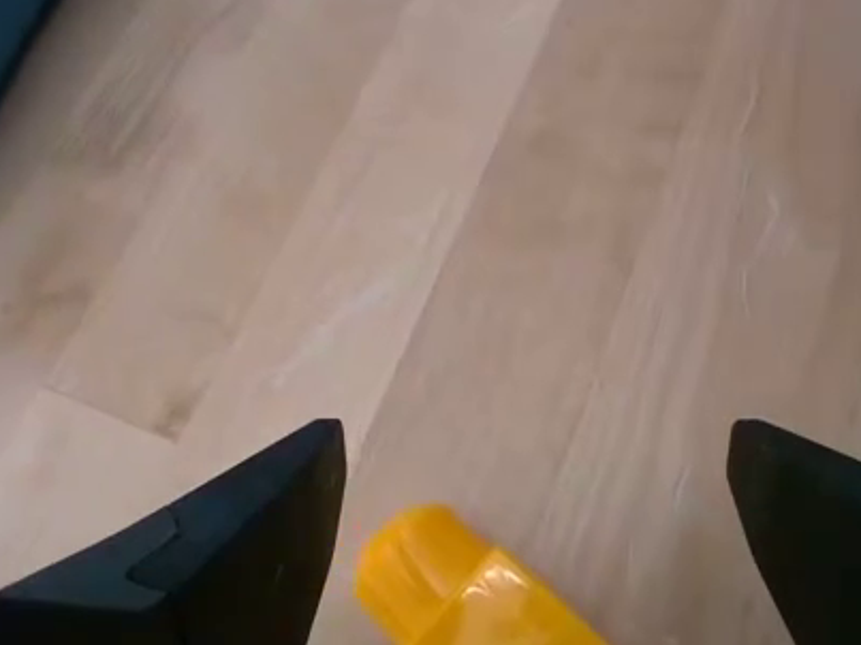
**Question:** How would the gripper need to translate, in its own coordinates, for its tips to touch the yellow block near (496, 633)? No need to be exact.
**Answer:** Left: 1 centimeter; down: 4 centimeters; forward: 0 centimeters

